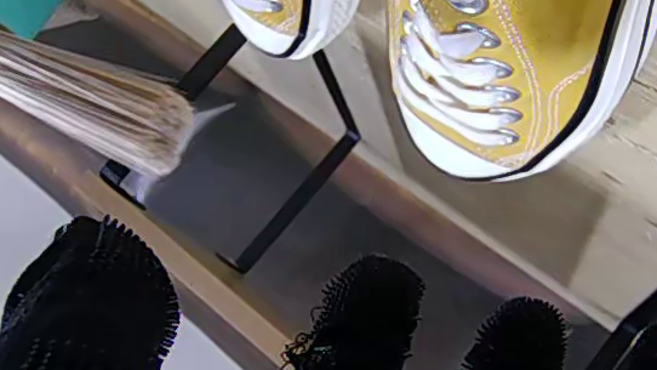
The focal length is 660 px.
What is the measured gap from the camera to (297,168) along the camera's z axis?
2.136 feet

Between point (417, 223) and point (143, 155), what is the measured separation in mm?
398

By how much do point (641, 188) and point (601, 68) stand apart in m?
0.142

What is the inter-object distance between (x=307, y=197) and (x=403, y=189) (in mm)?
99

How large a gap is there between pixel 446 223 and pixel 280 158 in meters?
0.181

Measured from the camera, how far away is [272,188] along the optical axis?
65.1cm

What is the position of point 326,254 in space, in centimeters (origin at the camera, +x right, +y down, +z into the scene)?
(0.0, 6.5, 61.1)

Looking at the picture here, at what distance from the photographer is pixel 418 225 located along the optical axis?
1.939 ft

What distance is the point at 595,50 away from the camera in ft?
0.504

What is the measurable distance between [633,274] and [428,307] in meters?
0.220

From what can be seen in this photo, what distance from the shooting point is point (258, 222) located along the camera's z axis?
638 millimetres

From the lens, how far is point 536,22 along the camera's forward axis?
14.1 centimetres

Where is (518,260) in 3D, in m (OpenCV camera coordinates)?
(0.155, 0.061, 0.523)

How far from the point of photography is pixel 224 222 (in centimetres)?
65.1

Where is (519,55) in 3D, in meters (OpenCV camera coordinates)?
(0.046, -0.031, 0.157)

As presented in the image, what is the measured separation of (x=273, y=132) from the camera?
674mm

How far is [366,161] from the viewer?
0.623 meters

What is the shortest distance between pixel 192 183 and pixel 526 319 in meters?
0.574
